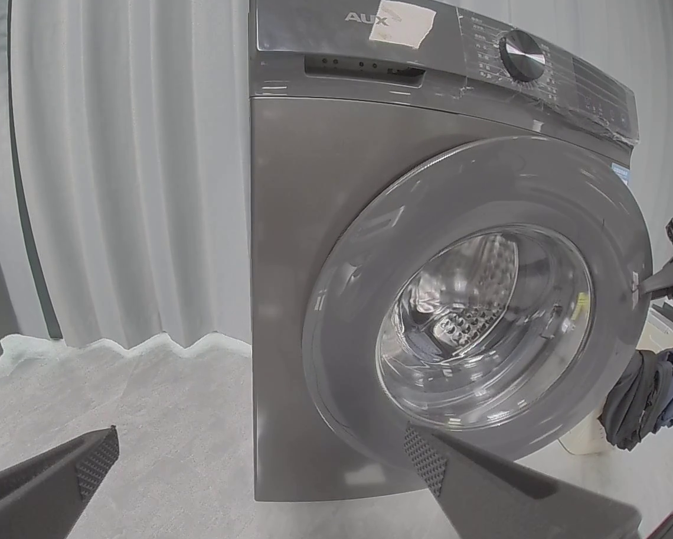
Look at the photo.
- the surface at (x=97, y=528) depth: 0.362 m.
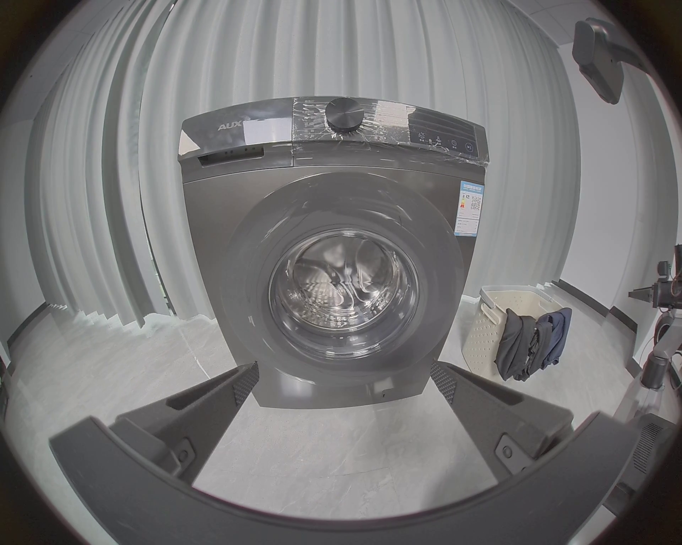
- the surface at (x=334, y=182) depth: 0.244 m.
